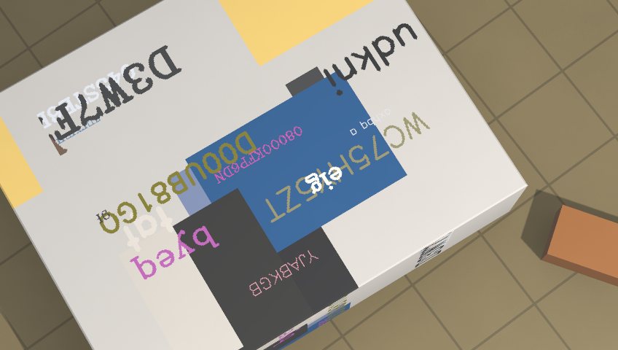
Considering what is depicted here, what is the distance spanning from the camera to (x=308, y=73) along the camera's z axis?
0.61 metres

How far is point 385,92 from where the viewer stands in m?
0.61

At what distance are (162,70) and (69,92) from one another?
0.144 ft

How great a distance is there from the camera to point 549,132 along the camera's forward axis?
2.193 ft

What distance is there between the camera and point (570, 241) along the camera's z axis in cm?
63.7

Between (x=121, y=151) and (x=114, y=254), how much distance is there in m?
0.05

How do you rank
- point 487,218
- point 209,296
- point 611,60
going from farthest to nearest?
point 611,60, point 487,218, point 209,296

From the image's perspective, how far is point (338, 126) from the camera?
607 mm

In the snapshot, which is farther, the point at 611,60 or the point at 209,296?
the point at 611,60

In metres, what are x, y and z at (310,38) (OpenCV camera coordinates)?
(0.001, -0.063, 0.617)

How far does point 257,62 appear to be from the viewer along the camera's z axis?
614mm

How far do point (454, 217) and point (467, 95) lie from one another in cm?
5.7

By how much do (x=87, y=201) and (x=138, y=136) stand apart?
37 mm

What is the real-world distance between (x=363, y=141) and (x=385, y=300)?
8.9 centimetres

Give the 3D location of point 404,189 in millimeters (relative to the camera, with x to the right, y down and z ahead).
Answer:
(43, 7, 600)

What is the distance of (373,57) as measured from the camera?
615 millimetres

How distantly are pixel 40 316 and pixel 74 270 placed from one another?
67 millimetres

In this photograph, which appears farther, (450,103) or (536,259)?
(536,259)

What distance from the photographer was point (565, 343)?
64.4cm

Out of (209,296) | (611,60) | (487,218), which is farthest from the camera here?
(611,60)

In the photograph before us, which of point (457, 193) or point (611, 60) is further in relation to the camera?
point (611, 60)

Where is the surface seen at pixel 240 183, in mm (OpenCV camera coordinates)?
(-31, 4, 601)

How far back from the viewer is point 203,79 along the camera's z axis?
0.61 m
